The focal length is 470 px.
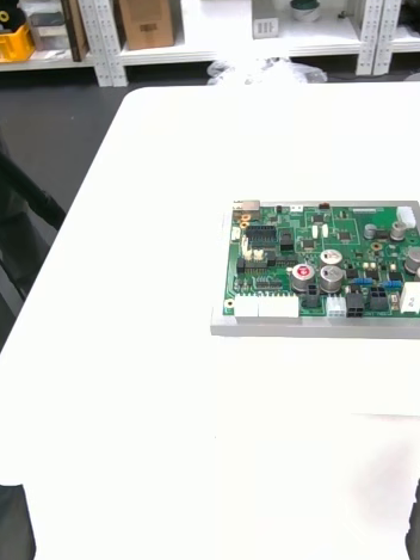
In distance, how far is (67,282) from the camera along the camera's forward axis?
64.2cm

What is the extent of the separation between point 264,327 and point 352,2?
9.028 feet

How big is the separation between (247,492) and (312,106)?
785 millimetres

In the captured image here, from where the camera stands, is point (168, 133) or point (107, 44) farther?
point (107, 44)

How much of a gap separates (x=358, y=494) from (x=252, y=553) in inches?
4.25

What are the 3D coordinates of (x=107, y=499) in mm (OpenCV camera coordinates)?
(-94, 204, 433)

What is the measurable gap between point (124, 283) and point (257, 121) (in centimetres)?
48.2

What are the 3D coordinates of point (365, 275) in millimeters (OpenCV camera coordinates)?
(137, -4, 407)

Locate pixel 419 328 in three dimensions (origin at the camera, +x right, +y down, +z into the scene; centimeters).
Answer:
(16.4, 3.8, 35.7)

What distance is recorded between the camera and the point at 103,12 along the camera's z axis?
7.677 feet

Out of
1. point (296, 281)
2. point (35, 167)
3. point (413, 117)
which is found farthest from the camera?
point (35, 167)

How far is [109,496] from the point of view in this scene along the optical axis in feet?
1.427

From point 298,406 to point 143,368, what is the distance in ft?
0.583

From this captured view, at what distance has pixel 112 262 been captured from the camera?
665 millimetres

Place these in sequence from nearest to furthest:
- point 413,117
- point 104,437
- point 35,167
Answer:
point 104,437, point 413,117, point 35,167

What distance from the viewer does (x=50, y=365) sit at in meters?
0.546

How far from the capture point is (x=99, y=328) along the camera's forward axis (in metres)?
0.580

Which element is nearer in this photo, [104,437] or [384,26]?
[104,437]

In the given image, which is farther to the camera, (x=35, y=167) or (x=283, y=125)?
(x=35, y=167)

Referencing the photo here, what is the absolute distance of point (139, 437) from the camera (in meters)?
0.474

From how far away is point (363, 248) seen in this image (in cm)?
43.0

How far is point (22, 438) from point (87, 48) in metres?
2.512

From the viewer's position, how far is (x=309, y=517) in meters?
0.404
